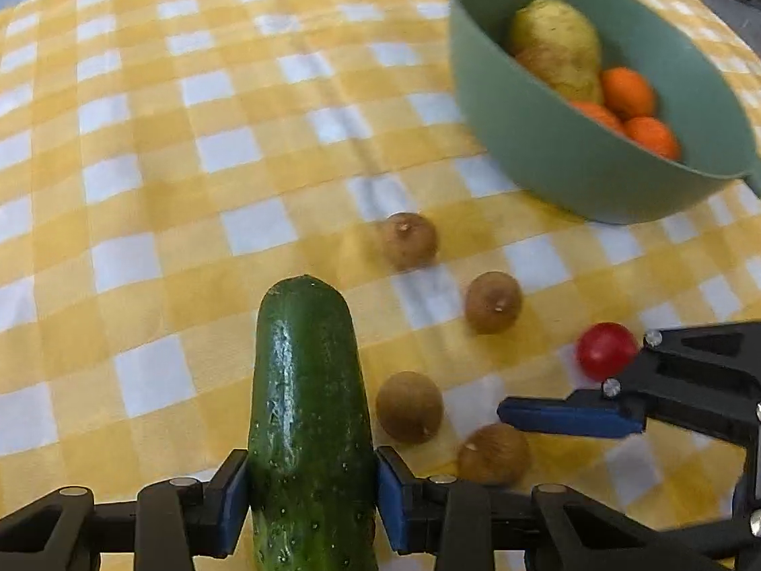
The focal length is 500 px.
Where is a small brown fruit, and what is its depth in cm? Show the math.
Pixel: (410, 400)
Opposite edges: (409, 372), (409, 442)
Size in pixels = 442 − 372 = 70 px
True size ≈ 2.6 cm
Distance from the camera = focal length × true size ÷ size in pixels = 500 × 2.6 ÷ 70 = 18.6 cm
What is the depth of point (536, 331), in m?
0.215
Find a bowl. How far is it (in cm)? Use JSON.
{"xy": [552, 150], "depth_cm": 19.4}
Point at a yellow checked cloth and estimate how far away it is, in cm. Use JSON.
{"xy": [36, 236], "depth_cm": 22.0}
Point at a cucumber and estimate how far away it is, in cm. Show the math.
Pixel: (313, 469)
Opposite edges: (248, 438), (371, 437)
Size in pixels = √((371 − 248)² + (438 − 437)²) = 123 px
True size ≈ 3.5 cm
Distance from the camera = focal length × true size ÷ size in pixels = 500 × 3.5 ÷ 123 = 14.2 cm
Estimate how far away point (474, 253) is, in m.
0.229
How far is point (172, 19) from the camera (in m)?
0.295
